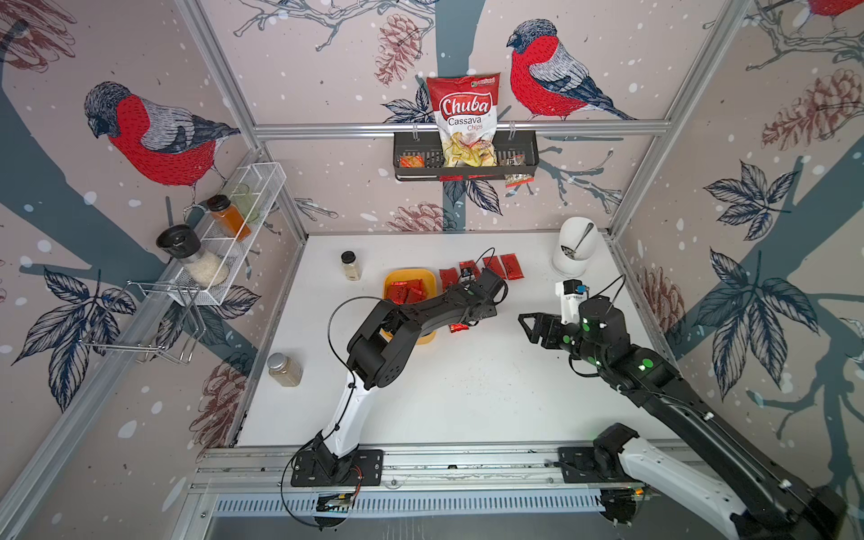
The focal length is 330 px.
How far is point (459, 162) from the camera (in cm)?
87.9
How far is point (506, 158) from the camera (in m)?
0.940
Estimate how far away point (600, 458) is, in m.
0.660
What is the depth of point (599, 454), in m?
0.658
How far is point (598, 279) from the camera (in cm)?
108.5
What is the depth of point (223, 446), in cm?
82.2
